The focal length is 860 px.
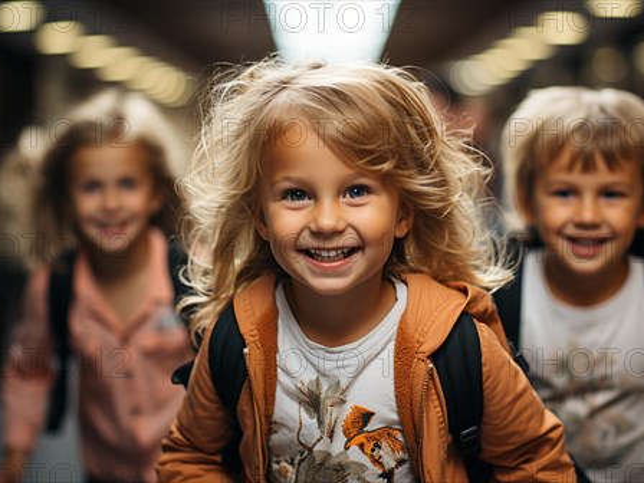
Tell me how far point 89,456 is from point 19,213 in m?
0.78

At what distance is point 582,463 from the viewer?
176 cm

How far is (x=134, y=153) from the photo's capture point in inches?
88.3

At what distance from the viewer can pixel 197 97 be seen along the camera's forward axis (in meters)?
1.64

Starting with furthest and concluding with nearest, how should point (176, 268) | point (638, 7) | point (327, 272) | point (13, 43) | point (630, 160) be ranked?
point (13, 43), point (638, 7), point (176, 268), point (630, 160), point (327, 272)

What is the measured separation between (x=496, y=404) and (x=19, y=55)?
10015 millimetres

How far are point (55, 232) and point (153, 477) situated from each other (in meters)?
0.74

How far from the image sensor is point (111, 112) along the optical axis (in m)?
2.30

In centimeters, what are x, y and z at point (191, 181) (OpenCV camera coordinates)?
(-24, -11, 158)

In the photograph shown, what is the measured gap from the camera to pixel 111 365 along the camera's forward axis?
219cm

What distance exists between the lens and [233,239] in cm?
155

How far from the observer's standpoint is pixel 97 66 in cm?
1192

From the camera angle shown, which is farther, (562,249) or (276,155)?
(562,249)

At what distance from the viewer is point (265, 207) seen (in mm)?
1424

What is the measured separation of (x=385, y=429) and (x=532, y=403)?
0.81 ft

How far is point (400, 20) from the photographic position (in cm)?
889

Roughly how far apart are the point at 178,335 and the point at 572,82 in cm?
918

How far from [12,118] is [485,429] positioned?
985 centimetres

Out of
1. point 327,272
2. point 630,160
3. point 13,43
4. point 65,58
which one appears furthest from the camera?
point 65,58

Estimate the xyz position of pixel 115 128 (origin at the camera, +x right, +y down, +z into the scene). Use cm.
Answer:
(-53, -29, 227)

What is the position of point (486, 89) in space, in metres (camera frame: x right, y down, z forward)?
(3.14, -2.89, 16.36)

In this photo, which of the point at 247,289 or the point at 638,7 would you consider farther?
the point at 638,7

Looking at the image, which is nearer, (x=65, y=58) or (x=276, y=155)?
(x=276, y=155)
